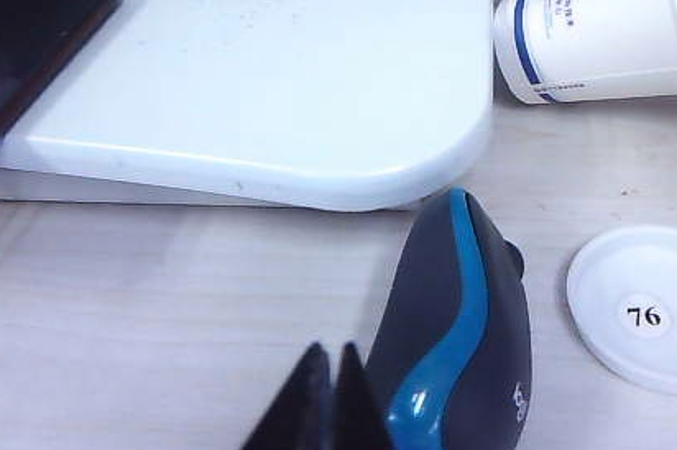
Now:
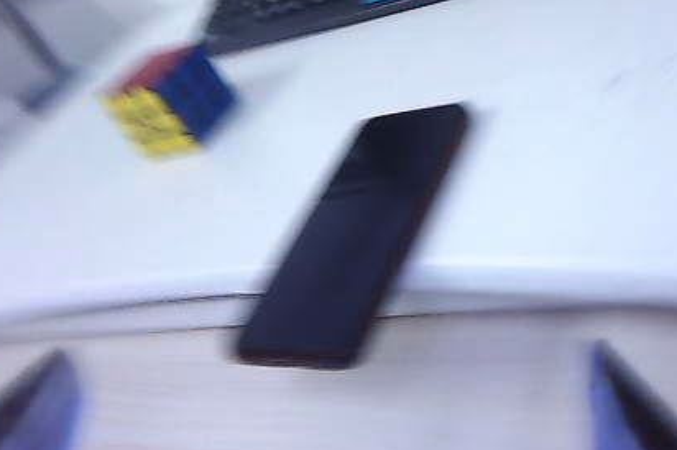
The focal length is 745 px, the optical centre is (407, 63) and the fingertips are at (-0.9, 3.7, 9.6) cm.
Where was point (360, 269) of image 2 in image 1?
out of view
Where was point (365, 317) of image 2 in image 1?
out of view
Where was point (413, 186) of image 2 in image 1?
[31, 57]
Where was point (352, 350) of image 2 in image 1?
out of view
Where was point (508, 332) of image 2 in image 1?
[101, 226]
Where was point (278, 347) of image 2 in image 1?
out of view
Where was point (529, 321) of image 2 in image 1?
[126, 215]
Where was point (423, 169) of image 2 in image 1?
[47, 40]
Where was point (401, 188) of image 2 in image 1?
[16, 56]
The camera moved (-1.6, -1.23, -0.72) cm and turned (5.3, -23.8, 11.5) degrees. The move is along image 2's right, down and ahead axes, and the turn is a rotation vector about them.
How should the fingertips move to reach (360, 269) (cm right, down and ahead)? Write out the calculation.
Same point in image 1: out of view, so can't triangulate
Estimated depth ≈ 31.4 cm
Right of the camera = (x - centre x) · depth / focal length = (360 - 407) · 31.4 / 745 = -2.0 cm
Down from the camera = (y - centre y) · depth / focal length = (269 - 63) · 31.4 / 745 = 8.7 cm
From the fingertips = (right, down, depth) - fingertips = (-2.0, 8.7, 31.4) - (-0.9, 3.7, 9.6) = (-1.1, 5.0, 21.8) cm
Would closing now pinch that exact spot? no
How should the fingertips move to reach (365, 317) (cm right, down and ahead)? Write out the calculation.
Same point in image 1: out of view, so can't triangulate
Estimated depth ≈ 28.9 cm
Right of the camera = (x - centre x) · depth / focal length = (365 - 407) · 28.9 / 745 = -1.6 cm
Down from the camera = (y - centre y) · depth / focal length = (317 - 63) · 28.9 / 745 = 9.9 cm
From the fingertips = (right, down, depth) - fingertips = (-1.6, 9.9, 28.9) - (-0.9, 3.7, 9.6) = (-0.7, 6.2, 19.3) cm
Would closing now pinch that exact spot? no
